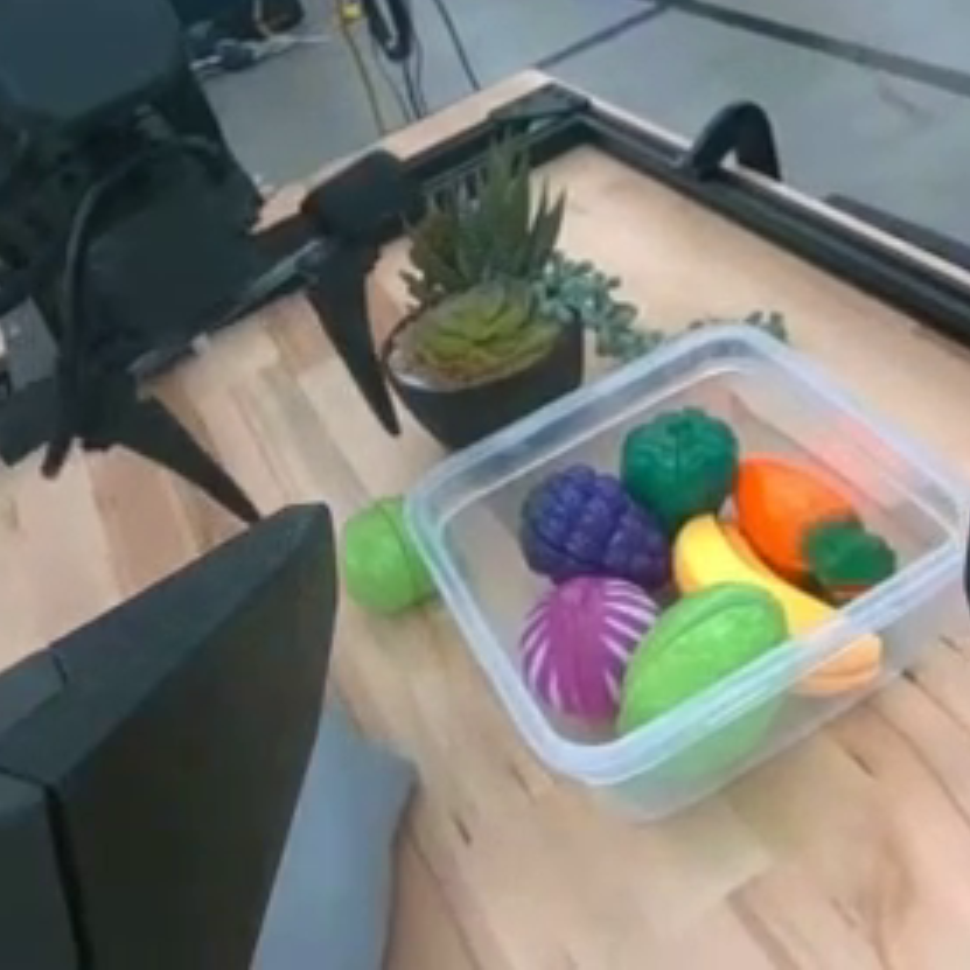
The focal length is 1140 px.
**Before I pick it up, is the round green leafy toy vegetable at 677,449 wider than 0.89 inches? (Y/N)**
Y

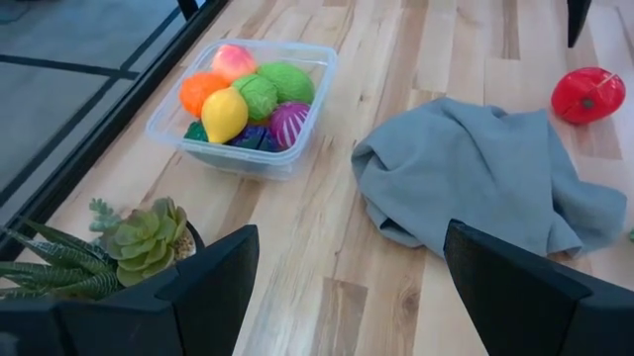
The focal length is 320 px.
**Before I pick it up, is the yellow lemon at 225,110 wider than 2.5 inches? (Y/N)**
N

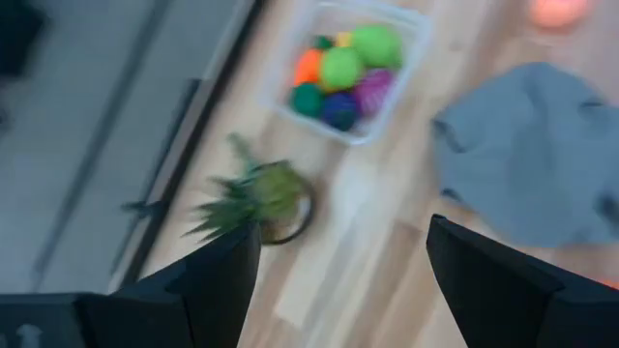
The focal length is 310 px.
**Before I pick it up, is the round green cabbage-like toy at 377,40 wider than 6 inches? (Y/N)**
N

